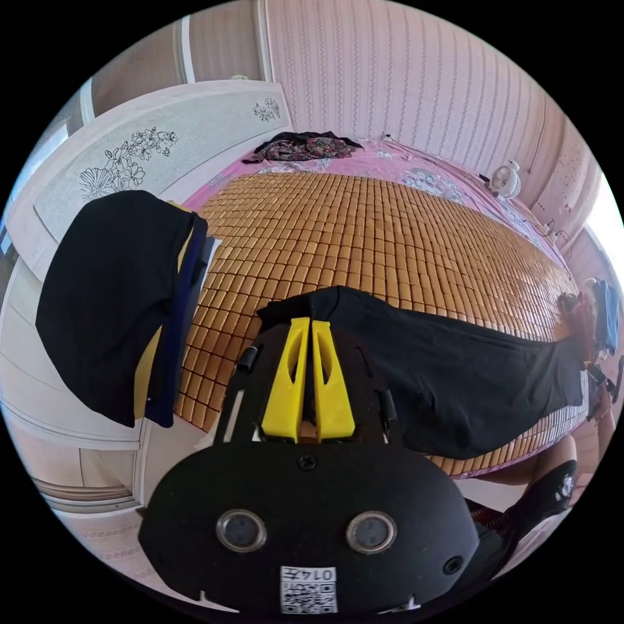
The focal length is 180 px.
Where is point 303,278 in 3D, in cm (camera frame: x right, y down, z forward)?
(-1.9, -7.7, 34.3)

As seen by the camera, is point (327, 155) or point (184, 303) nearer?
point (184, 303)

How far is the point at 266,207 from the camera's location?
1.577ft

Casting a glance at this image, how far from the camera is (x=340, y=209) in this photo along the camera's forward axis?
0.462m

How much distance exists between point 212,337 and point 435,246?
55.3 cm

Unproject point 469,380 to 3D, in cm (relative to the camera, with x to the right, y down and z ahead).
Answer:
(26.8, 10.6, 23.5)

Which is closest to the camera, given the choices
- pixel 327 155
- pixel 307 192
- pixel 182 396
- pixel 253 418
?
pixel 253 418

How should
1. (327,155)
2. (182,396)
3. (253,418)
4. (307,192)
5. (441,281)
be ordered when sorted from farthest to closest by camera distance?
1. (327,155)
2. (307,192)
3. (441,281)
4. (182,396)
5. (253,418)

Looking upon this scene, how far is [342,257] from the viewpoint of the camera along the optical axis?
37.0cm

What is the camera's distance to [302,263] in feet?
1.188

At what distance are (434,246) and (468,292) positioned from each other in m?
0.147

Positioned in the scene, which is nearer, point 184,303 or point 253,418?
point 253,418

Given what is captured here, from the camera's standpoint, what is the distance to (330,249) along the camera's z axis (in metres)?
0.382

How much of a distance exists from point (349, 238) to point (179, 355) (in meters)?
0.422

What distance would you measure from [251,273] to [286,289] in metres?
0.089

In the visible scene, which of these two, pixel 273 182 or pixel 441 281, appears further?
pixel 273 182

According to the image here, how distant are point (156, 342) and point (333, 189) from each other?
0.644 meters

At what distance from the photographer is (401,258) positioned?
368mm

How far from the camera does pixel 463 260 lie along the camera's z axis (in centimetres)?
37.8

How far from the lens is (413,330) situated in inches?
11.02

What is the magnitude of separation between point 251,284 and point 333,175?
60.2 centimetres

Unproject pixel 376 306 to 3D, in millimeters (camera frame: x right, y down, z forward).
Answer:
(109, -21, 306)

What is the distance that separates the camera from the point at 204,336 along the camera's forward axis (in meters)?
0.298
